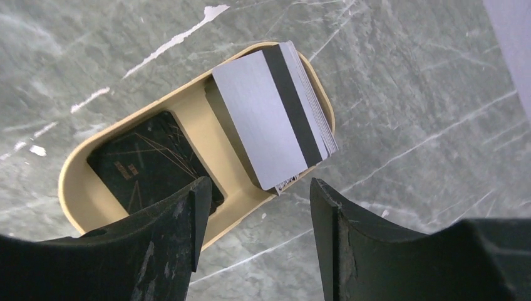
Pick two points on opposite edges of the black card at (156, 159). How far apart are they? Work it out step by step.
Real span ≈ 6.3 cm
Opposite edges: (107, 186), (187, 142)
Span in the image = √((187 - 107)² + (186 - 142)²) = 91 px
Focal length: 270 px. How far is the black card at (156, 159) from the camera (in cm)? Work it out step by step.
Depth = focal length · real span / span in the image = 270 · 6.3 / 91 = 18.7 cm
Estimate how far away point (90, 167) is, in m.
0.186
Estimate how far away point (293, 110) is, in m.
0.184
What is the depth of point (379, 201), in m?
0.295
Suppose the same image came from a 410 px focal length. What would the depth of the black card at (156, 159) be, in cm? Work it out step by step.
Depth = focal length · real span / span in the image = 410 · 6.3 / 91 = 28.4 cm
